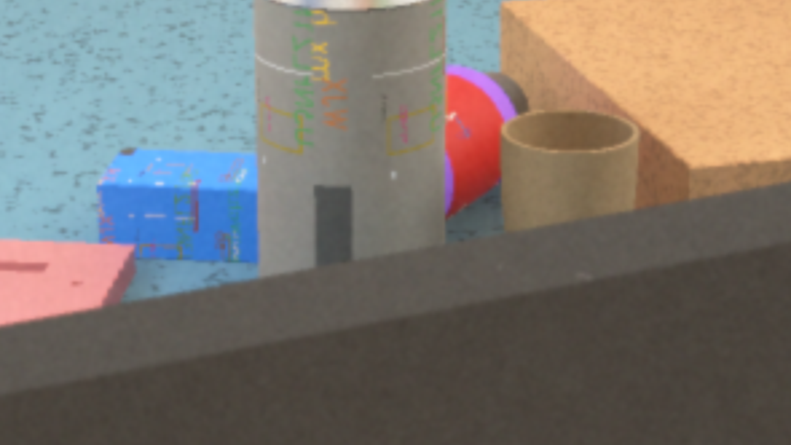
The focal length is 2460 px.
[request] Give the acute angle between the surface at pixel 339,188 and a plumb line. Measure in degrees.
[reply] 0 deg.
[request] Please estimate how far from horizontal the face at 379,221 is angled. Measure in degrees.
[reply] 90 deg.
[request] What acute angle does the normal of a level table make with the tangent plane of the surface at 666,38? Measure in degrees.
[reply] 90 deg.
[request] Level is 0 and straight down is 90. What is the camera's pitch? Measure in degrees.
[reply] 21 deg.
